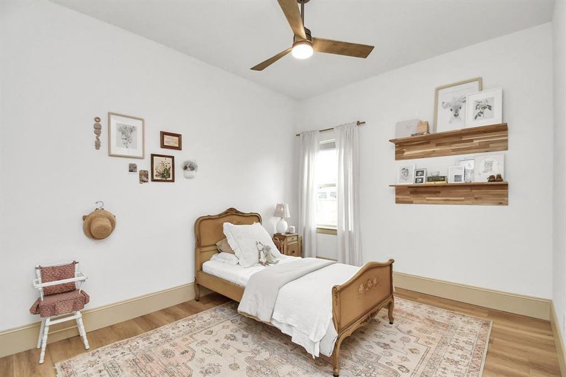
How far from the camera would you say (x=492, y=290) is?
3186 mm

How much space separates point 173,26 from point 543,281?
189 inches

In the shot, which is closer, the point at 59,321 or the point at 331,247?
the point at 59,321

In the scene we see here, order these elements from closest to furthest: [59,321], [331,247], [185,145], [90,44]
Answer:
1. [59,321]
2. [90,44]
3. [185,145]
4. [331,247]

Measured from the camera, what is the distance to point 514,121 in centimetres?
309

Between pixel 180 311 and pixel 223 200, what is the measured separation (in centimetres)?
153

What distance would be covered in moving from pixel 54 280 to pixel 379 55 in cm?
430

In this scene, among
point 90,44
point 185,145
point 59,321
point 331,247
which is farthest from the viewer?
point 331,247

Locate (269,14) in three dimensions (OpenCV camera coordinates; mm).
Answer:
(-131, -1729, 2754)

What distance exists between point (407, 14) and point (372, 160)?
1969 millimetres

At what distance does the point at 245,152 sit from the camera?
14.3 feet

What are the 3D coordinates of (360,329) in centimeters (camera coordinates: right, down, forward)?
(76, 138, 271)

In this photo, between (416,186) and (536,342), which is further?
(416,186)

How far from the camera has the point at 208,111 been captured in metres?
3.84

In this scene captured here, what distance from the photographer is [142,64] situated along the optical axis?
3178 millimetres

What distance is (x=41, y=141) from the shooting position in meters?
2.51

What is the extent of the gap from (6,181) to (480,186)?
4.74m

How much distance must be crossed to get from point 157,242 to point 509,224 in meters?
4.04

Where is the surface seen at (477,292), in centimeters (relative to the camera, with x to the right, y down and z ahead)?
(230, 123, 328)

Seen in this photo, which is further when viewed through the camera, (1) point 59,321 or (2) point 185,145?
(2) point 185,145

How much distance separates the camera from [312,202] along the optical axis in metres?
4.86

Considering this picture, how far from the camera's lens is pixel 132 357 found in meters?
2.29

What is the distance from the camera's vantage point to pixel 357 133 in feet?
14.3
